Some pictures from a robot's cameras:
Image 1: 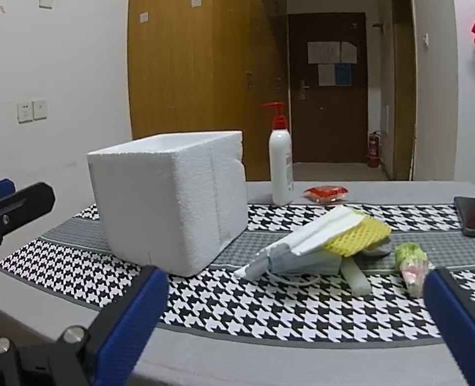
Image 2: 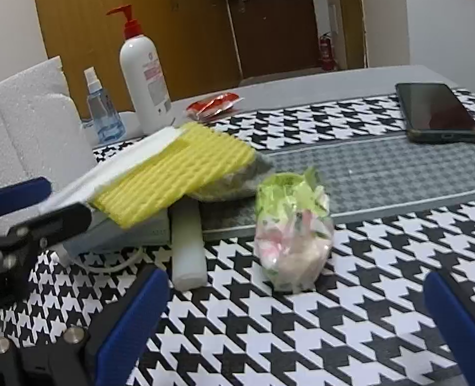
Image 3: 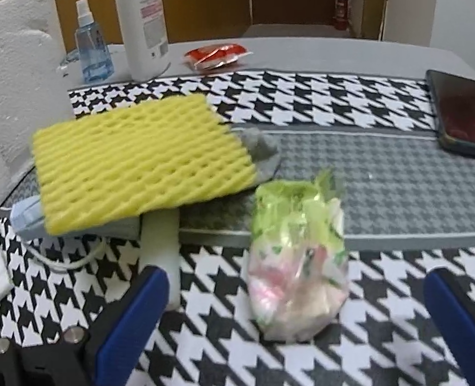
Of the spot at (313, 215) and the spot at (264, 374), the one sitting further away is the spot at (313, 215).
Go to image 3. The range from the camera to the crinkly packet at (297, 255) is 12.2 cm.
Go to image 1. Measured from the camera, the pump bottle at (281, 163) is 57.5 cm away.
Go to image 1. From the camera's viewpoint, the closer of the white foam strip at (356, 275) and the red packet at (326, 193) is the white foam strip.
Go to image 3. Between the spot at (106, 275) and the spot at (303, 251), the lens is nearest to the spot at (303, 251).
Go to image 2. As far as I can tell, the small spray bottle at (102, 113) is 47.1 cm from the camera.
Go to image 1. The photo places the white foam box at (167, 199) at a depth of 35.3 cm.
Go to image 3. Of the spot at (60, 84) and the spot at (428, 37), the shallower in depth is the spot at (60, 84).
